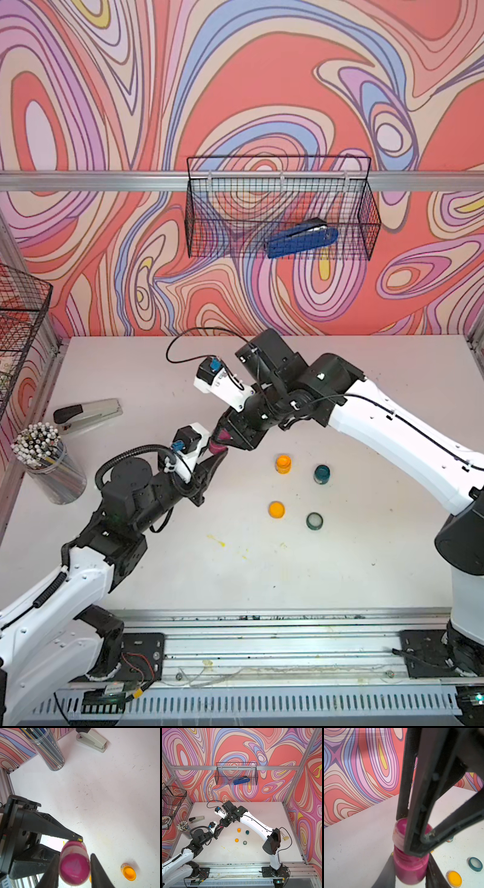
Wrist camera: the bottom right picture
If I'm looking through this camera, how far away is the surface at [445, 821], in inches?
Around 2.3 in.
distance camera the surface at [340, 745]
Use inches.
Somewhere near 16.0 in.
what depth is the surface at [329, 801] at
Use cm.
The surface at [329, 801] sits about 45.4 cm away.
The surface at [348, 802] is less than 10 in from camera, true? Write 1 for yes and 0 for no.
0
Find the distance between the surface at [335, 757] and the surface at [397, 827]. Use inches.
That's roughly 19.8 in.
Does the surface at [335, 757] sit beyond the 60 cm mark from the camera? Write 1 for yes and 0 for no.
0
